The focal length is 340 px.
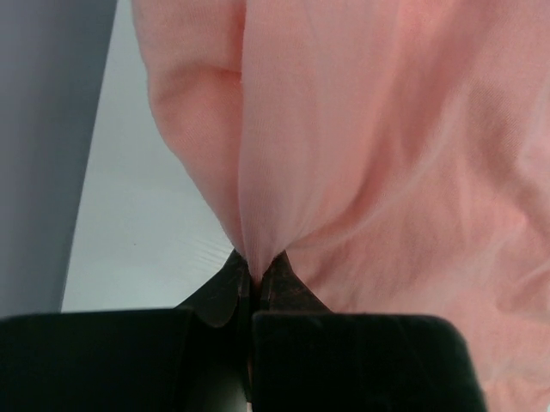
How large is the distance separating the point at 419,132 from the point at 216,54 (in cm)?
9.4

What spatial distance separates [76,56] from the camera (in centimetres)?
18.0

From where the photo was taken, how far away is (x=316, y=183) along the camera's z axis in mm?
141

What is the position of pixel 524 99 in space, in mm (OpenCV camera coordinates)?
(111, -50, 149)

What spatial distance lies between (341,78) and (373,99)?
0.070 ft

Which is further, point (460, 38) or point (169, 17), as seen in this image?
point (460, 38)

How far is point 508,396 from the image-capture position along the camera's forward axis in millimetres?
208

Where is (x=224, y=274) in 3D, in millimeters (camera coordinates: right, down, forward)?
(-16, 19, 103)

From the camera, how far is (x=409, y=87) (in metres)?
0.150

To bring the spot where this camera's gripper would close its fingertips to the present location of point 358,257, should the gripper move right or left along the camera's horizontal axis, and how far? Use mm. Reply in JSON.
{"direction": "right", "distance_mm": 46}

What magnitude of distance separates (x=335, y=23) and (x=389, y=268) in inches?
4.52

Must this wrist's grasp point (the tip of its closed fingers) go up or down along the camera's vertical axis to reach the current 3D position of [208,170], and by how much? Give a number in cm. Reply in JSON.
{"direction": "up", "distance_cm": 3.2}

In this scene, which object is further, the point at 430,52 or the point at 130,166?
the point at 130,166

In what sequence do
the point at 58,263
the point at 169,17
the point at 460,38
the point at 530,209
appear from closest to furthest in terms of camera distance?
the point at 169,17, the point at 460,38, the point at 530,209, the point at 58,263

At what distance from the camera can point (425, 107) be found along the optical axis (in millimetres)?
150

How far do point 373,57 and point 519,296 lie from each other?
0.519ft

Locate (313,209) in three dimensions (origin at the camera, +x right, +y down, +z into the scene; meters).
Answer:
(0.016, -0.001, 0.147)

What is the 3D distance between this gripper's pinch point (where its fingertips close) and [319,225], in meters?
0.027

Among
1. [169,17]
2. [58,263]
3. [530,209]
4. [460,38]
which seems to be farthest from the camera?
[58,263]

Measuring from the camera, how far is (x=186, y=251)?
0.650ft

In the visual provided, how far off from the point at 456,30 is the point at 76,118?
200mm

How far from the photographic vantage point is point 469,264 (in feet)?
0.578

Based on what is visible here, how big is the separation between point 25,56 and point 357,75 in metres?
0.167

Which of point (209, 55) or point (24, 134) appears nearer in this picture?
point (209, 55)

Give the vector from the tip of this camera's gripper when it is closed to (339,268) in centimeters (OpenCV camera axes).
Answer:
(3.7, 1.2, 1.8)

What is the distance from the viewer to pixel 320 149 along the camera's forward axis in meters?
0.136

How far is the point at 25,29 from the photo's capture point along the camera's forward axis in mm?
166
